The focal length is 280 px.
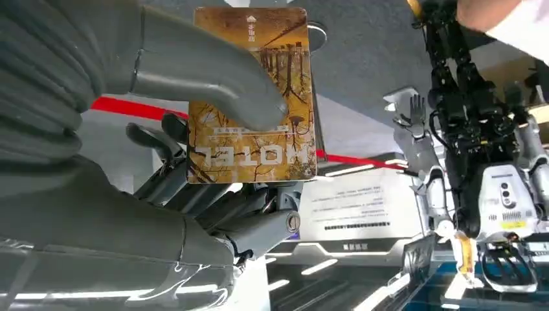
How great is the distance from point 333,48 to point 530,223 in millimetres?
1646

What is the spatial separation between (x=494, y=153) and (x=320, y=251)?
712.9 cm

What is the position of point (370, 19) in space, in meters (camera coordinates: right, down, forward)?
(0.649, -0.935, 1.886)

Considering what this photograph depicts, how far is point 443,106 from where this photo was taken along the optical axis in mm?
1633

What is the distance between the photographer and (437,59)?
1725mm

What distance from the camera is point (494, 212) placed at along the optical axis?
1.411 m

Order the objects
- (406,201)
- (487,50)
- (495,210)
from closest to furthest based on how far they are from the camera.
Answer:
(495,210), (487,50), (406,201)

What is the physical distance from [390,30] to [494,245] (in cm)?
153.6

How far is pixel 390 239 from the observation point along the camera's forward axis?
22.622ft

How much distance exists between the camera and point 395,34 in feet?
6.810

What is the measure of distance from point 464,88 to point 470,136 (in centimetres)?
33.1

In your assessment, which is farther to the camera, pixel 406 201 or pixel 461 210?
pixel 406 201

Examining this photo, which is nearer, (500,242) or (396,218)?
(500,242)

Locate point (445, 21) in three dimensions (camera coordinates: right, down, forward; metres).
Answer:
(1.098, -0.873, 1.781)

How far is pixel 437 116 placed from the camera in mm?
1671

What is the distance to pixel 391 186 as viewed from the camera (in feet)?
23.214

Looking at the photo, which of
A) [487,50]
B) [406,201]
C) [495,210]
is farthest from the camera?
[406,201]

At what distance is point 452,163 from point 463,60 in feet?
2.117

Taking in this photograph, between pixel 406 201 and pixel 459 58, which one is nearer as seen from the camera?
pixel 459 58

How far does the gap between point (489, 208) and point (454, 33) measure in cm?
109.0

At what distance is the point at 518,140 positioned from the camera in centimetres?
159.3

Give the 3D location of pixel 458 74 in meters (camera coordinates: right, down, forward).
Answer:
(1.134, -0.516, 1.718)

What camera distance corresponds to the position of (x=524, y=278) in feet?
4.610
